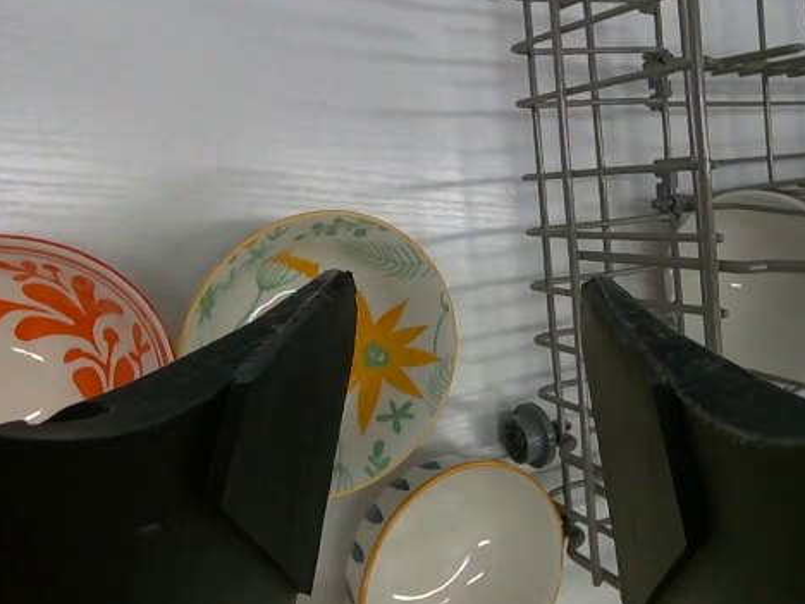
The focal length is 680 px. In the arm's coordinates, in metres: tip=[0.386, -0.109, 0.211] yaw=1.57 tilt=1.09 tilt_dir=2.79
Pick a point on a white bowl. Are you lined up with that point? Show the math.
White bowl: pixel (463, 536)
Spot straight below the gripper: (264, 279)
Gap right in the image ≈ 0.107 m
Gap up in the image ≈ -0.134 m
Image right, in the arm's axes = (cos(yaw), sin(yaw)) = (cos(1.57), sin(1.57)) = (0.001, 1.000)
Image up, in the arm's axes = (-sin(yaw), cos(yaw)) = (-1.000, 0.001)
Move = gap right × image right + gap up × image up = 0.107 × (0.001, 1.000) + (-0.134) × (-1.000, 0.001) = (0.134, 0.107) m
New position = tip + move = (0.386, -0.109) + (0.134, 0.107) = (0.520, -0.002) m
Distance to move = √(0.134² + 0.107²) = 0.171 m
Lined up (within 0.02 m)? 0.171 ≥ 0.02, so no
